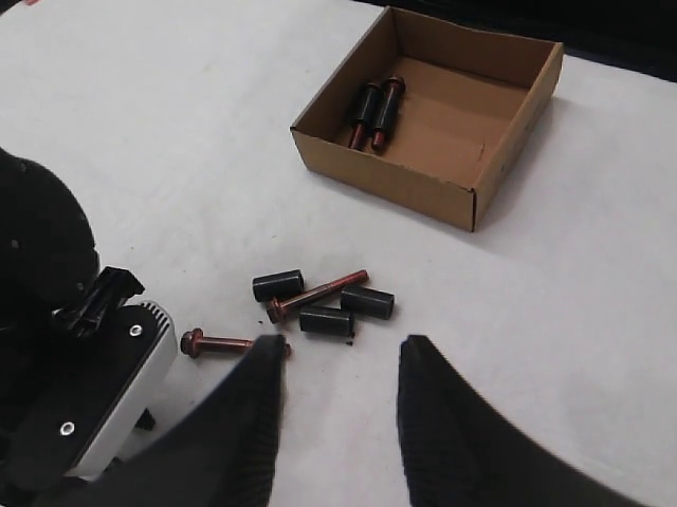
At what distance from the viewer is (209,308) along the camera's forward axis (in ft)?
1.223

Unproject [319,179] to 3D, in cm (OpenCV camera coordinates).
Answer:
(-2.0, -4.2, 41.6)

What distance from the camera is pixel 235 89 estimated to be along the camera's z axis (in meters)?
0.490

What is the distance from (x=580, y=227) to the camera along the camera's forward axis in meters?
0.355

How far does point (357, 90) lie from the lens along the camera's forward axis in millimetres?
434

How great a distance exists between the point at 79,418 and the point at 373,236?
8.97 inches

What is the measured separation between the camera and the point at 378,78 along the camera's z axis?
45.5cm

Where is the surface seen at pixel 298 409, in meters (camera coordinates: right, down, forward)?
(-0.029, 0.112, 0.325)

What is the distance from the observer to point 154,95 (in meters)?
0.505

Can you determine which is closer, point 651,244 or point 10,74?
point 651,244

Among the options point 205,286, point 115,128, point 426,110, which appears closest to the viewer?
point 205,286

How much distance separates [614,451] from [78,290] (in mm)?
283

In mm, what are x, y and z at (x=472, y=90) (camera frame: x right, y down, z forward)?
(106, -117, 433)

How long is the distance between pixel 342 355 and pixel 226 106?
0.870 feet

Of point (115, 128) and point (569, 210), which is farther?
point (115, 128)

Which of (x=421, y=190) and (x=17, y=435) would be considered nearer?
(x=17, y=435)

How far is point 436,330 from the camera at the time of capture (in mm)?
336

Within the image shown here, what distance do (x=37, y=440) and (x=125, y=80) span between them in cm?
41.6

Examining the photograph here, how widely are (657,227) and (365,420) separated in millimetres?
229

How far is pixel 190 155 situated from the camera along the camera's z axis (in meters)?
0.455

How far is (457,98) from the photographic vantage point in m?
0.431

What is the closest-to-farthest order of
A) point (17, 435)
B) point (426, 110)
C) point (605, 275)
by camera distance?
point (17, 435) < point (605, 275) < point (426, 110)

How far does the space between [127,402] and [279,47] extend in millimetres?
391
